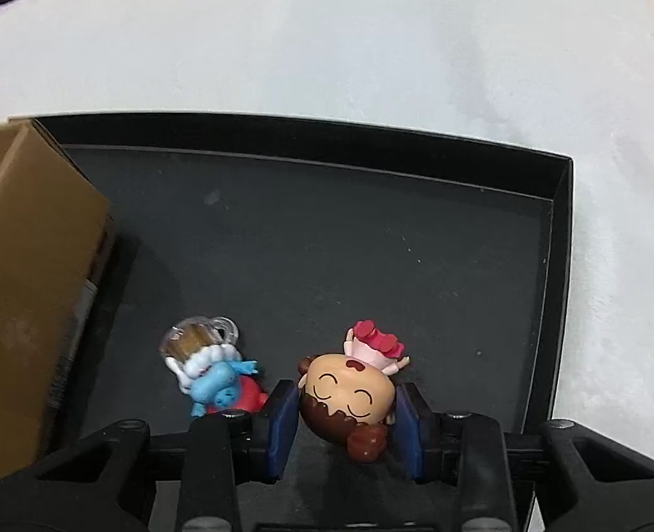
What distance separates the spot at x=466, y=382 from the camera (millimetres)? 205 mm
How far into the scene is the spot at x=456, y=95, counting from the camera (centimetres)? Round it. 28 cm
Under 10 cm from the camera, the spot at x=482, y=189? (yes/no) no
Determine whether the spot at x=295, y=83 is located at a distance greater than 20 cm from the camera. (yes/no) yes
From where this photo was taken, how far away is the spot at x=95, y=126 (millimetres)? 306 mm
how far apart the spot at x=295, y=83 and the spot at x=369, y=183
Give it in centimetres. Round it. 11 cm
